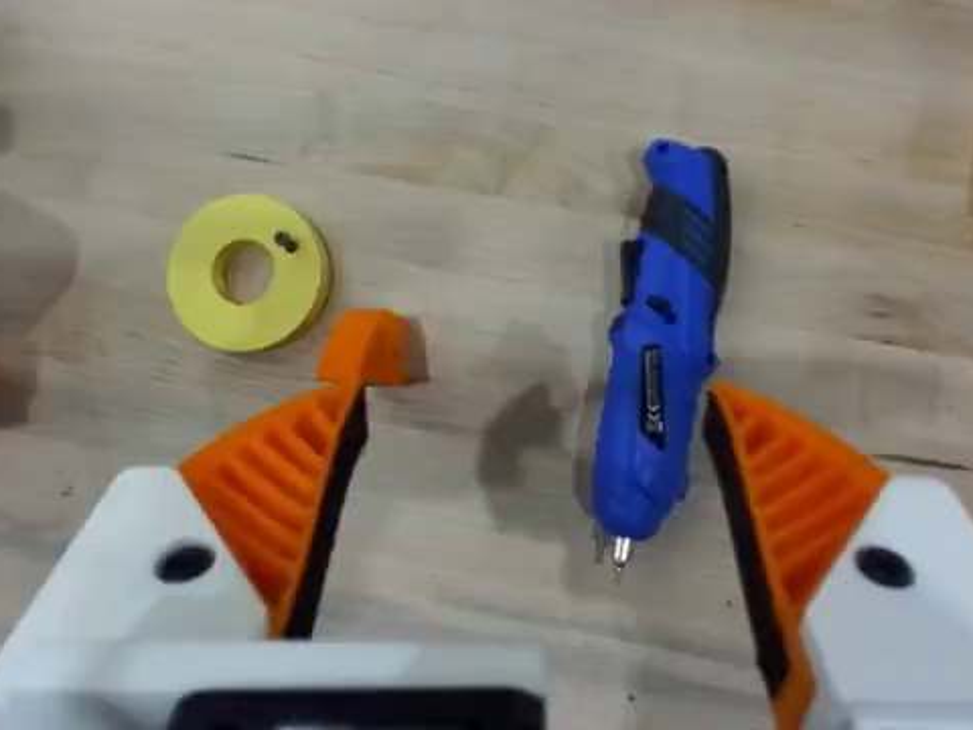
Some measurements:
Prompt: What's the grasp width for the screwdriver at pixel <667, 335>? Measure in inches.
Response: About 2.1 in

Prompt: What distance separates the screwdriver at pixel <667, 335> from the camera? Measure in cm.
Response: About 36.4 cm

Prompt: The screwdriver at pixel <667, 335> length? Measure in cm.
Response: About 20.0 cm

